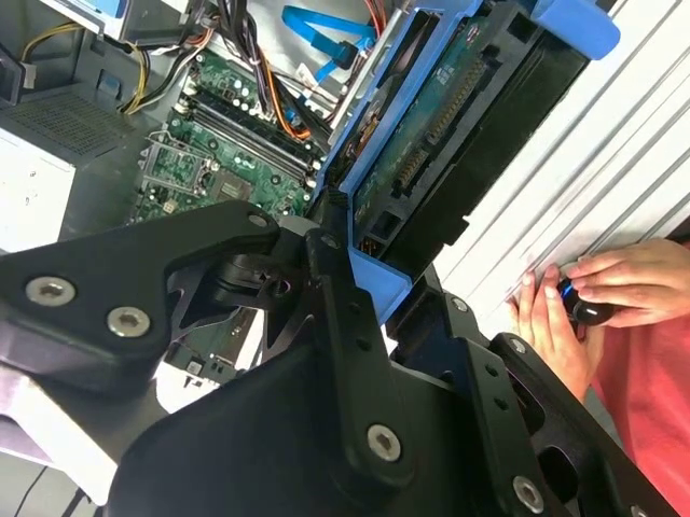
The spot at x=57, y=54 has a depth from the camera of 40.4 cm.
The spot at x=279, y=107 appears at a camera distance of 38.4 cm.
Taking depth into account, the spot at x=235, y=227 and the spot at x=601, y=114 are 44.9 cm apart.
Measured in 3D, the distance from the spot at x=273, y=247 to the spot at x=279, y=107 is 29.7 cm.
